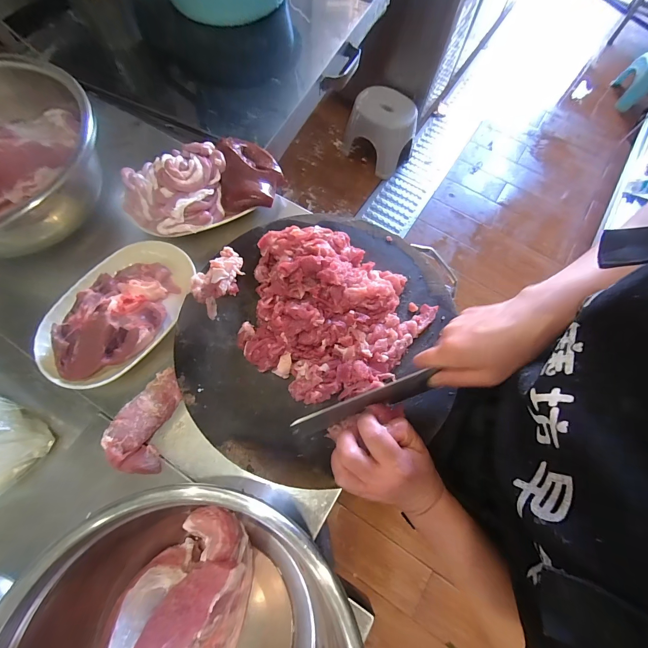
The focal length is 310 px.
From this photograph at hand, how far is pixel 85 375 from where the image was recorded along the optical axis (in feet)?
1.22

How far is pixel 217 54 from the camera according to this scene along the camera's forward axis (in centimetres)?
69.1

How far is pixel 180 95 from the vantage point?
74.1 centimetres

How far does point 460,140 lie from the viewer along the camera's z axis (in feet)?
5.50

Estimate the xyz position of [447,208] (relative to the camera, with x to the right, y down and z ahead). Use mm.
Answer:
(570, -535, 1476)

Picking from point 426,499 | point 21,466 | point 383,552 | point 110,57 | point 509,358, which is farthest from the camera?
point 383,552

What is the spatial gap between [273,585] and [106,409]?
0.984 feet

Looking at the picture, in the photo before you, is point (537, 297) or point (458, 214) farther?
point (458, 214)

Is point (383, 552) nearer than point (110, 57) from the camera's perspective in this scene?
No

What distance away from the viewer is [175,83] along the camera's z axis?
2.377 ft

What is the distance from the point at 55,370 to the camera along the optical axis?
37.6 centimetres

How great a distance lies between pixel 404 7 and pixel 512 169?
0.87 metres

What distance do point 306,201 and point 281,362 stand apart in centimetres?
123.4

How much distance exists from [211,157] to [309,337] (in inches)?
12.42

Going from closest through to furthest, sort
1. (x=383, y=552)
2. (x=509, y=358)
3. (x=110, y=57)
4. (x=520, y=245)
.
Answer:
(x=509, y=358) < (x=110, y=57) < (x=383, y=552) < (x=520, y=245)

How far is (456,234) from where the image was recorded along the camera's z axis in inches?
56.26

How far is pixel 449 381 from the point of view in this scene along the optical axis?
1.017ft

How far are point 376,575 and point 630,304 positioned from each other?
3.604 feet

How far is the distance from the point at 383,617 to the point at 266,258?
3.645ft

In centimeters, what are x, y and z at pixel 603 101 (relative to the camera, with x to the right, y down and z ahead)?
(159.4, -126.9, 185.6)

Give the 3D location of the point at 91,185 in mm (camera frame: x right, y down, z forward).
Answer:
(-343, -203, 458)

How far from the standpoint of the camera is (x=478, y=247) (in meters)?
1.39

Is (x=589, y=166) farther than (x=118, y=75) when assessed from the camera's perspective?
Yes
